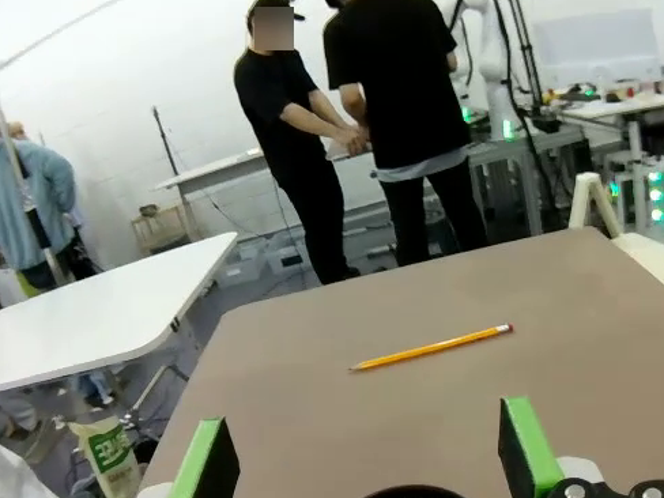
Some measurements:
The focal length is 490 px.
- Work out which of point [210, 109] and point [455, 385] is closer to the camera.
- Point [455, 385], it seems.
- Determine whether point [230, 187] is positioned at a distance of less than 300 inches from the camera.
- yes
- camera to point [378, 344] distance pls
- I'd say 22.2 inches.
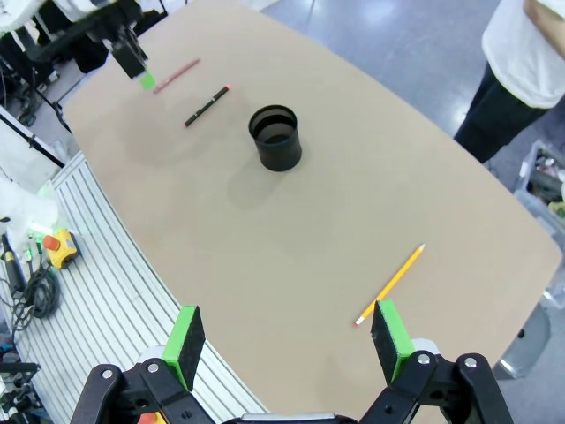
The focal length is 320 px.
- Work out which of point [48, 120] and point [244, 144] is closer to the camera.
- Point [244, 144], it seems.
- Determine whether point [263, 86] is positioned at a distance of less than 45 inches from the camera.
- yes
- camera to point [317, 285] distance pls
- I'd say 20.7 inches.
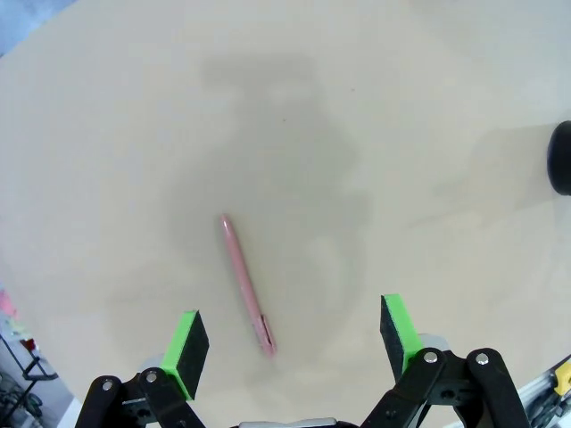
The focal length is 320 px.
- Work out which of point [275, 379] and point [144, 400] is closer to the camera.
- Point [144, 400], it seems.
- Determine whether point [440, 76] is positioned at a distance of less than 7 inches from the camera.
- no
- camera to point [160, 155] distance pls
- I'd say 9.4 inches.
